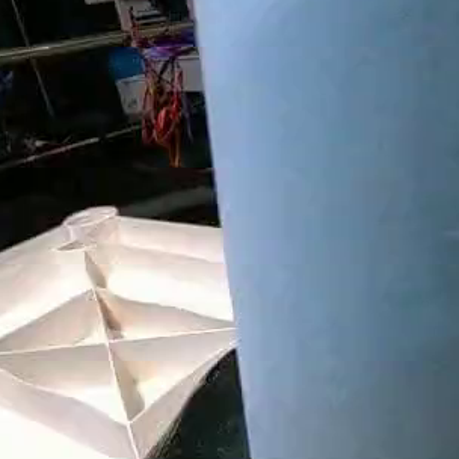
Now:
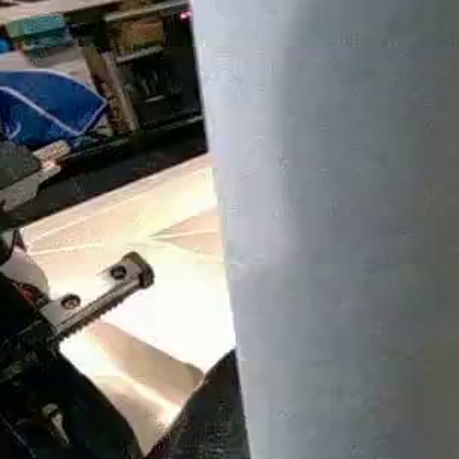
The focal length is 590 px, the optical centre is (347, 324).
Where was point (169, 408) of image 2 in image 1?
out of view
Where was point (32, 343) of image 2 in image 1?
out of view
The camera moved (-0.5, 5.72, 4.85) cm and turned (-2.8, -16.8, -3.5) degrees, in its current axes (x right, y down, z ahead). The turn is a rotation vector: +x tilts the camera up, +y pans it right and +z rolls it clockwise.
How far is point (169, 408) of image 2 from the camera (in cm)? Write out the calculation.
Match in image 1: out of view, so can't triangulate
Depth ~ 28.5 cm
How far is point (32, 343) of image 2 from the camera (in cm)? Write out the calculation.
Match in image 1: out of view, so can't triangulate
Depth ~ 19.1 cm
